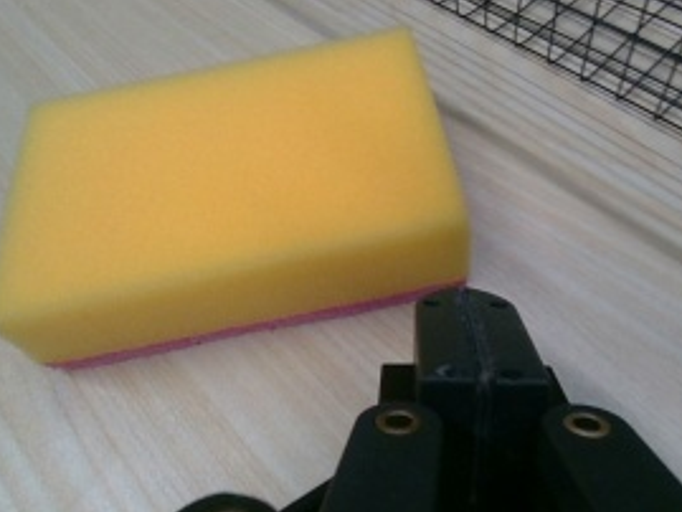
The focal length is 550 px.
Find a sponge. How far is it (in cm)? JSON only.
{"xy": [237, 201], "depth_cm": 12.6}
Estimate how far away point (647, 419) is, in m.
0.123
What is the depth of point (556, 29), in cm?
18.8
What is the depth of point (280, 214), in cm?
12.3
